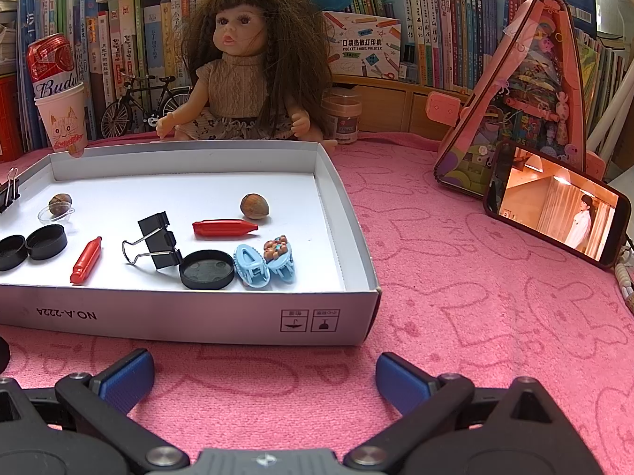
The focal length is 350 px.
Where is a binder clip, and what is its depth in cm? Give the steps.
Position in the image: (161, 241)
Edges: (139, 220), (157, 269)
Size in the image = √((157 - 139)² + (269 - 220)²) = 52 px
Physical size ≈ 3.2 cm
Distance from the camera = focal length · physical size / size in the image = 350 · 3.2 / 52 = 21.5 cm
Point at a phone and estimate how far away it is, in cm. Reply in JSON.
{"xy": [533, 192], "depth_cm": 26.2}
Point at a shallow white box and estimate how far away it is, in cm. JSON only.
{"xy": [119, 185], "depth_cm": 31.8}
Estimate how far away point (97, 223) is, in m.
0.259
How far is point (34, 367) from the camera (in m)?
0.147
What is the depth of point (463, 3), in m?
0.366
